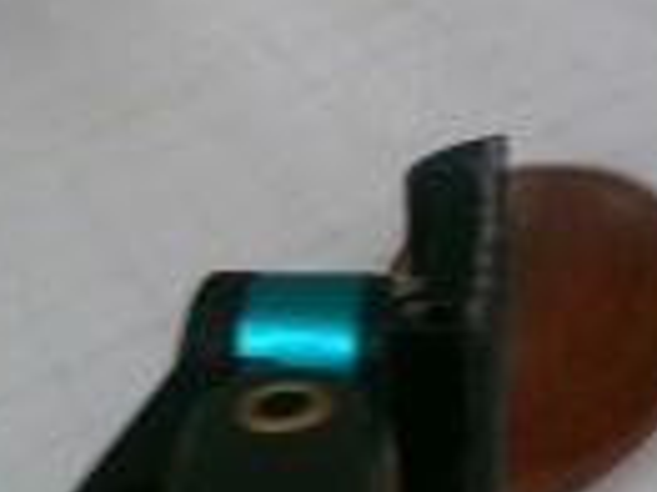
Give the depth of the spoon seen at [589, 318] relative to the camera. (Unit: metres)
0.233 metres
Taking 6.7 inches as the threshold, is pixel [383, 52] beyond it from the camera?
Yes
